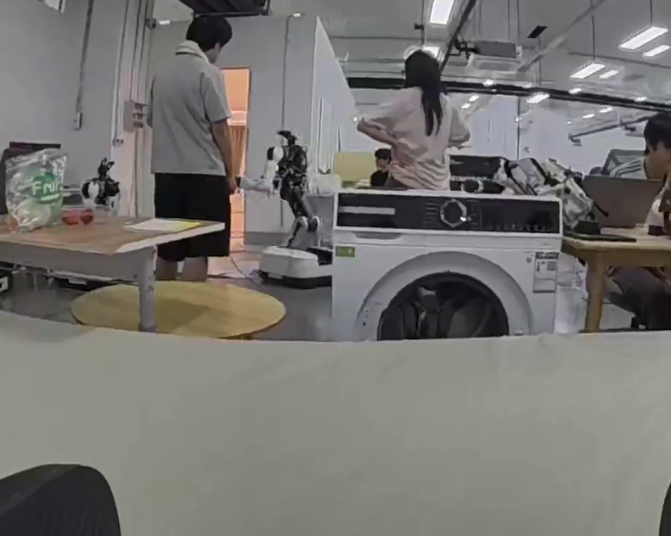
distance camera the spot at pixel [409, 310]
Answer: 1.24 m.
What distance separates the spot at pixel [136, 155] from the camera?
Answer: 5.97 m.
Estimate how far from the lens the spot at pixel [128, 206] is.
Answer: 5.88 m.
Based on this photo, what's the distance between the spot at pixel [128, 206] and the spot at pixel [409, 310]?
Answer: 5.53 m.
